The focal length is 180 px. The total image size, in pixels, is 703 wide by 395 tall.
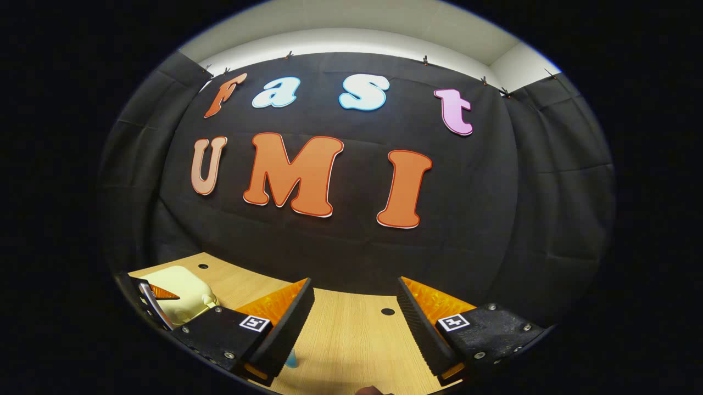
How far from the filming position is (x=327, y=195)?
581mm

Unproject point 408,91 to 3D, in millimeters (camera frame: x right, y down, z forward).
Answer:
(212, -497, 540)

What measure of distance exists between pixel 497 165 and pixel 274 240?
967mm

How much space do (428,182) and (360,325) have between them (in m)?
0.61

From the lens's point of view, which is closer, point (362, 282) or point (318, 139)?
point (318, 139)

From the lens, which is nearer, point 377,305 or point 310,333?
point 310,333

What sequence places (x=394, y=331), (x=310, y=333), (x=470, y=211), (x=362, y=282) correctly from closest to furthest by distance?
(x=310, y=333) < (x=394, y=331) < (x=470, y=211) < (x=362, y=282)

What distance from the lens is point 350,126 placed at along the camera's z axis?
1.850 ft

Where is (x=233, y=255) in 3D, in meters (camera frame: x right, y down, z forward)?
(-0.564, 0.280, 0.637)

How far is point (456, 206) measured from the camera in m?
0.57

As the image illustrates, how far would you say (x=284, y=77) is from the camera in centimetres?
56.6

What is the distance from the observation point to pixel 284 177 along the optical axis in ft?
1.90

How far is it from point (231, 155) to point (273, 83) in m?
0.43

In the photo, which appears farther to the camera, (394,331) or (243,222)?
(243,222)

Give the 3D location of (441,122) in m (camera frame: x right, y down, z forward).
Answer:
(0.328, -0.344, 0.546)

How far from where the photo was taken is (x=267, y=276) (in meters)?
0.67

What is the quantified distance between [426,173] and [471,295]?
2.341 ft

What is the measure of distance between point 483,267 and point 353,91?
3.300ft

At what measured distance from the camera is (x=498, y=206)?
55.8 centimetres

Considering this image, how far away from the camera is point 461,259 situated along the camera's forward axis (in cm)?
59.2

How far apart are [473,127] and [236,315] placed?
2.758 ft

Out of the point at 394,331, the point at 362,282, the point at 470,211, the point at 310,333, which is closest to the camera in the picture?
the point at 310,333

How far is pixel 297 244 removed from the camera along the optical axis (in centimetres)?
61.5
